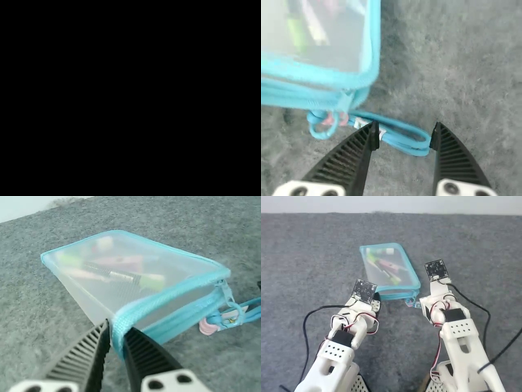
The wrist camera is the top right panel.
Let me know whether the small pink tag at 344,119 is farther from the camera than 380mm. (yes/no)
No
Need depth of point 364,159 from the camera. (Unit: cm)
Maybe 10.1cm.
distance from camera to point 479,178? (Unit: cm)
Looks like 8.3cm.
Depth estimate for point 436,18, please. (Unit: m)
0.209m or so.
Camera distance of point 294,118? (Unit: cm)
Around 18.1cm.
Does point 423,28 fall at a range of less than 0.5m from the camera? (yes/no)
Yes
